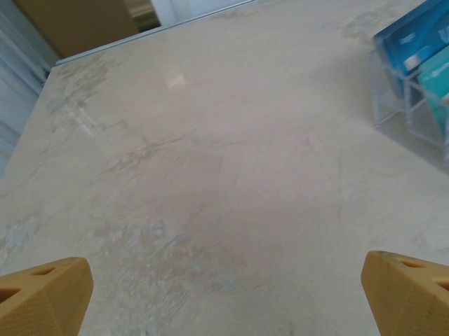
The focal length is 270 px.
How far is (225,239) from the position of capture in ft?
0.721

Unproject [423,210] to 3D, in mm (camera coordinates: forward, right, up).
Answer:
(193, 144, -32)

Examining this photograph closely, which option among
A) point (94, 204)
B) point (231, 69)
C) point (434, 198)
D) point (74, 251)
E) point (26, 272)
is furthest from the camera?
point (231, 69)

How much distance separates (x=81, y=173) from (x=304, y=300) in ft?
0.858

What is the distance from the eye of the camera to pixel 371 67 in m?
0.282

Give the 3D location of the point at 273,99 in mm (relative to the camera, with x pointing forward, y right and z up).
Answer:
(295, 56, 73)

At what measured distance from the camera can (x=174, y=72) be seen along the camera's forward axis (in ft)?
1.221

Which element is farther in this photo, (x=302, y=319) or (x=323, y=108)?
(x=323, y=108)

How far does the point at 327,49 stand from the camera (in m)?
0.316

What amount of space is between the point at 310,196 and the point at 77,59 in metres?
0.468

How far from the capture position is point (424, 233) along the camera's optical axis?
184 mm

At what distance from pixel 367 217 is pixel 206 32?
0.345m

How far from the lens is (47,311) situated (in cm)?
7.3

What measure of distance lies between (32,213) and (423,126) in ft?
1.248

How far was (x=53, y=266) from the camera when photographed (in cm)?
8.3

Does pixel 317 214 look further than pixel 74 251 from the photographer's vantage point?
No

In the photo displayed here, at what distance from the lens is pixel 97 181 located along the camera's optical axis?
29.4 cm
